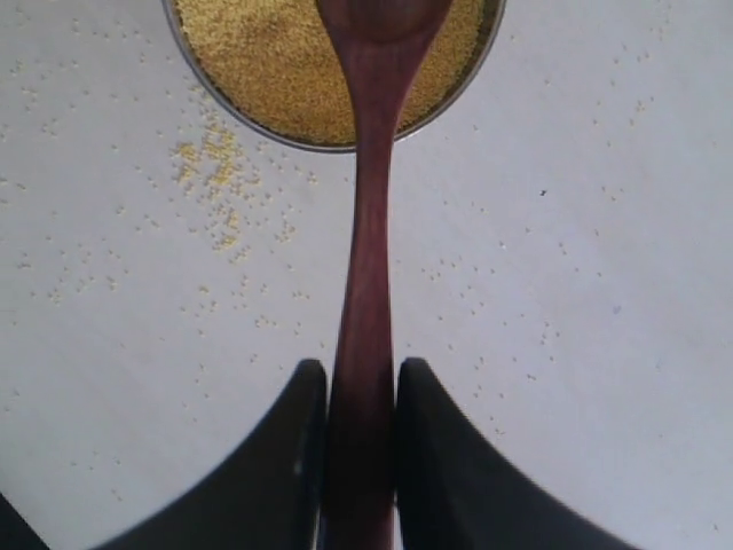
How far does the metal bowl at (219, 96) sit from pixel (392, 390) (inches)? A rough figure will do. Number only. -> 7
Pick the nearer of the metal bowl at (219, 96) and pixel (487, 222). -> metal bowl at (219, 96)
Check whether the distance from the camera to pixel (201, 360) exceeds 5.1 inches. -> yes
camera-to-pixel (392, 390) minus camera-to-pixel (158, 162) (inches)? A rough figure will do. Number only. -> -8
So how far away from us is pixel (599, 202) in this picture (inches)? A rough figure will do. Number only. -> 12
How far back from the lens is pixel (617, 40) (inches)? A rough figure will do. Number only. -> 12
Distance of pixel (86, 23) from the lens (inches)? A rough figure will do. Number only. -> 12
